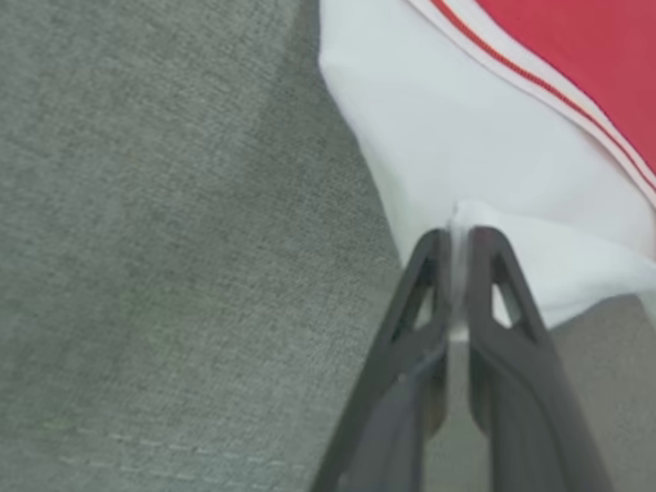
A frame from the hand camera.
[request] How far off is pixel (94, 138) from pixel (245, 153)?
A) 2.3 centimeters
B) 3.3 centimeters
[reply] B)
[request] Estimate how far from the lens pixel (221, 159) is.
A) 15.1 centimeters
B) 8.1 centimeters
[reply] A)
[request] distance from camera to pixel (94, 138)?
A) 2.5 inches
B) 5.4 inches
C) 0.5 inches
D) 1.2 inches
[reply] B)
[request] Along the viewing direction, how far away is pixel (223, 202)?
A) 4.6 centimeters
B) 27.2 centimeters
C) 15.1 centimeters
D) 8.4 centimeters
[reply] C)
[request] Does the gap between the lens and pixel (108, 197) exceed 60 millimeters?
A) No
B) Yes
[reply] B)
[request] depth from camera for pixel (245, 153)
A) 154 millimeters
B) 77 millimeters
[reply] A)
